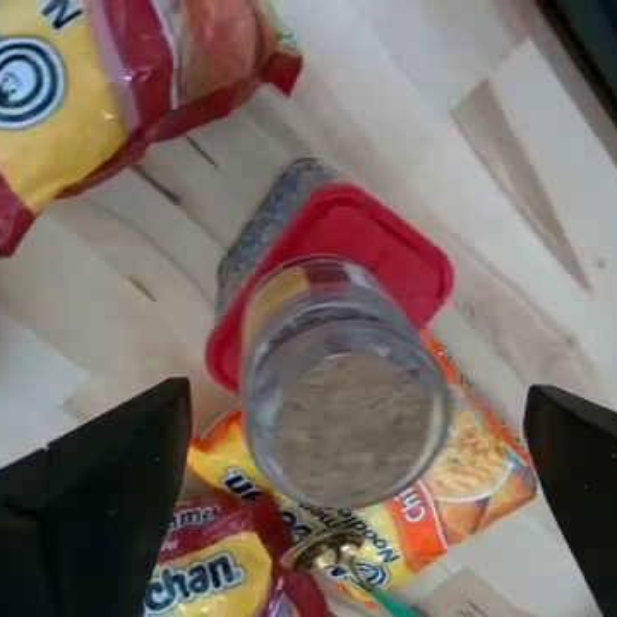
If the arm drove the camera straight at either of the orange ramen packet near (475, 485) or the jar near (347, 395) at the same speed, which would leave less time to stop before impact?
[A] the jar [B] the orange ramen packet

[A] the jar

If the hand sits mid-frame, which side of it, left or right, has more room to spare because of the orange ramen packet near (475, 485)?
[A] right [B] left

[B] left

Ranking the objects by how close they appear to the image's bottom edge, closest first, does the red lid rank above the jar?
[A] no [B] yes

[A] no

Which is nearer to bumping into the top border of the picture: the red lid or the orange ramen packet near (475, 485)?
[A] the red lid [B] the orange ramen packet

[A] the red lid

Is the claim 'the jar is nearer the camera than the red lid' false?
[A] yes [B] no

[B] no

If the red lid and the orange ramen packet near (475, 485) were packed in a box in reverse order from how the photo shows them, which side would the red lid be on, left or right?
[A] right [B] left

[A] right

